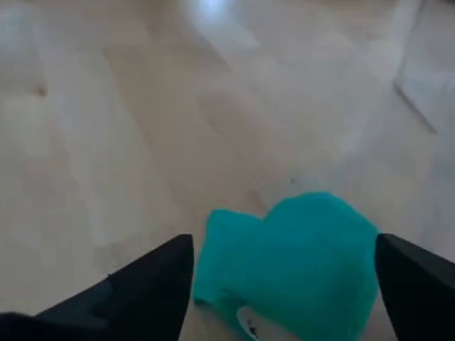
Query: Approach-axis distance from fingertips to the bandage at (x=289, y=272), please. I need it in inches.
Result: 0.4 in in the pointing direction.
